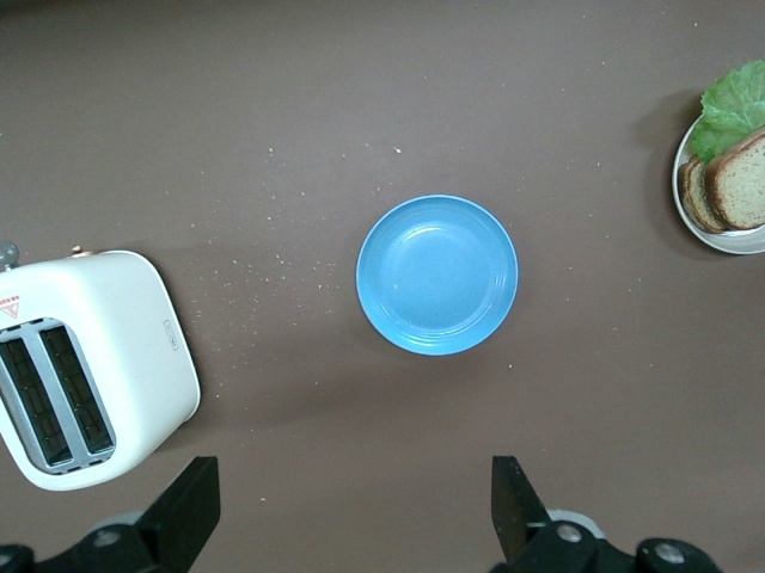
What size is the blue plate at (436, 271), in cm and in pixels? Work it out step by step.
Physical size ≈ 19.6 cm
Edge pixels: (380, 332), (494, 218)
Apparent size = √((494 - 380)² + (332 - 218)²) = 161 px
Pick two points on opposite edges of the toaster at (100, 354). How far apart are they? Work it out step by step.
Physical size ≈ 23.2 cm
Edge pixels: (100, 253), (100, 481)
Apparent size = 481 - 253 = 228 px
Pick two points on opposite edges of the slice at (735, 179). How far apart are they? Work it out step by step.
Physical size ≈ 10.0 cm
Edge pixels: (735, 145), (735, 228)
Apparent size = 228 - 145 = 83 px
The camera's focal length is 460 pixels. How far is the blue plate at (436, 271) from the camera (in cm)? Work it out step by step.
Depth = focal length × physical size / apparent size = 460 × 19.6 / 161 = 56.0 cm
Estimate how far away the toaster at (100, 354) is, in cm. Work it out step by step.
Depth = focal length × physical size / apparent size = 460 × 23.2 / 228 = 46.8 cm
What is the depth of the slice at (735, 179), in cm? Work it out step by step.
Depth = focal length × physical size / apparent size = 460 × 10.0 / 83 = 55.4 cm
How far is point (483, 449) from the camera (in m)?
0.626
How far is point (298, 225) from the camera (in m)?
0.575
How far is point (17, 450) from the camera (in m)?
0.439
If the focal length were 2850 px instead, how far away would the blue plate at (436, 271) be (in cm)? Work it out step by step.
Depth = focal length × physical size / apparent size = 2850 × 19.6 / 161 = 347.0 cm
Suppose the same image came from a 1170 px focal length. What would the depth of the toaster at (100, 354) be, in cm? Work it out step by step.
Depth = focal length × physical size / apparent size = 1170 × 23.2 / 228 = 119.1 cm
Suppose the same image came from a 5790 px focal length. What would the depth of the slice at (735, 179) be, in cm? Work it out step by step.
Depth = focal length × physical size / apparent size = 5790 × 10.0 / 83 = 697.6 cm
